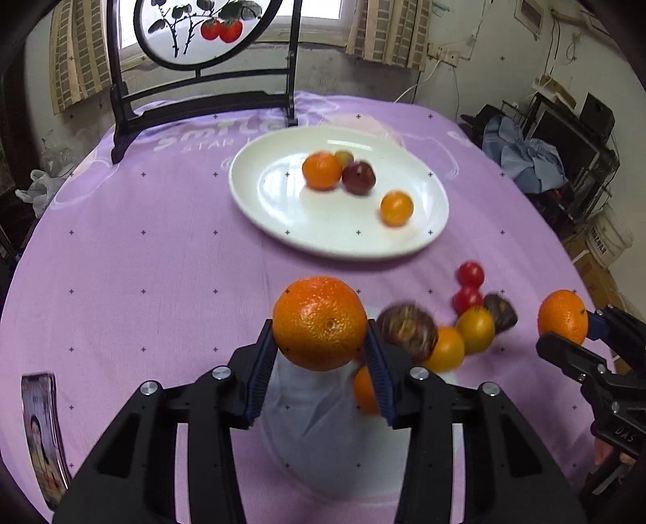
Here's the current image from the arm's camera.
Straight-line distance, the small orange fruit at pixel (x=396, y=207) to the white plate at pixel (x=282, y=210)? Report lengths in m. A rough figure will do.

Approx. 0.12m

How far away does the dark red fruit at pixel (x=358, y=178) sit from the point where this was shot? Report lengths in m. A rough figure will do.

Approx. 0.26m

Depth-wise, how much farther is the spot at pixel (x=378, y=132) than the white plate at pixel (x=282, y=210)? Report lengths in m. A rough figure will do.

Approx. 0.14m

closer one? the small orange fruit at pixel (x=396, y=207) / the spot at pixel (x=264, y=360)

The spot at pixel (x=264, y=360)

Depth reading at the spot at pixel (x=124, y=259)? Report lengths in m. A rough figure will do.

Approx. 0.20m

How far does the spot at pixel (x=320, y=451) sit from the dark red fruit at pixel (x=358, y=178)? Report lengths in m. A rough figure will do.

Approx. 0.26m

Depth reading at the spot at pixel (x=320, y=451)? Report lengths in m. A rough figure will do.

Approx. 0.13m

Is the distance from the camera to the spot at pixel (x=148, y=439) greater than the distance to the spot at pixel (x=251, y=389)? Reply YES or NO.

NO

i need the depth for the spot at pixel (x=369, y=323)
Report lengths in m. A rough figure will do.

Approx. 0.12m

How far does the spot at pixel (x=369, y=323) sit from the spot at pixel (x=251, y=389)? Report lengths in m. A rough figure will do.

Approx. 0.06m

